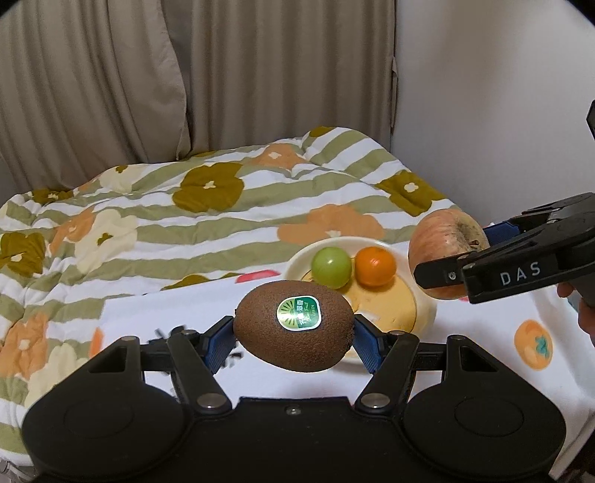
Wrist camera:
Dragging both straight at the camera, does the kiwi reach it before the small orange located at (375, 262)?
yes
Stretching a string straight from the camera to each, which of the small orange located at (375, 262) or the red apple needs more string?
the small orange
Treated as a south-up map, would the kiwi lie to the north of the red apple?
yes
If this photo were rotated a quarter turn counterclockwise, would the kiwi end up below or above the red apple?
below
After a horizontal mirror of the image, is the red apple found to the left or right of the kiwi?
left
